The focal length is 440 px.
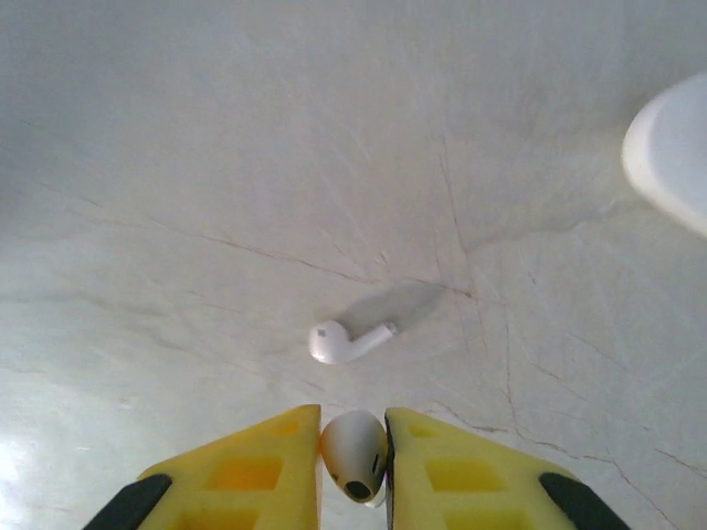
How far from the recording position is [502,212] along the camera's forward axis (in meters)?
0.158

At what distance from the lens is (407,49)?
6.16 inches

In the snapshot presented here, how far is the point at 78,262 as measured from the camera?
19.4 centimetres

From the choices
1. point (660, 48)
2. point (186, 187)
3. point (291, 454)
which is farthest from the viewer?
point (186, 187)

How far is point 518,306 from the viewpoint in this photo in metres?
0.161

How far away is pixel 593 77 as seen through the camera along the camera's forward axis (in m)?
0.146

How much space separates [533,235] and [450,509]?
0.122 m

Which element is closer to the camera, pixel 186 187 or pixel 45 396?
pixel 186 187

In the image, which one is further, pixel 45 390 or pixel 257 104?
pixel 45 390

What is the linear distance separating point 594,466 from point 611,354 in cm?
4.4

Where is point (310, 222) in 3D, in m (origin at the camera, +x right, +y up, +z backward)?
(-0.015, 0.017, -0.172)

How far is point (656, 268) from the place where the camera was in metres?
0.150

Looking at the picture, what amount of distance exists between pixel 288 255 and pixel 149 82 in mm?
92

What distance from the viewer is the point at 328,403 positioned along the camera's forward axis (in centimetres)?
18.0

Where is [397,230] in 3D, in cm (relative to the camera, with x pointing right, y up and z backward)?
(1.9, 1.4, -16.6)

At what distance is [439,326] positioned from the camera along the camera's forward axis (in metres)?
0.167

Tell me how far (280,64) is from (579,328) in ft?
0.491

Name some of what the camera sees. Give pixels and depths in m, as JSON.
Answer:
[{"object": "tiny white stemmed earbud", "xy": [354, 451], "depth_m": 0.077}, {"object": "pale table", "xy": [222, 166], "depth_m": 0.176}]
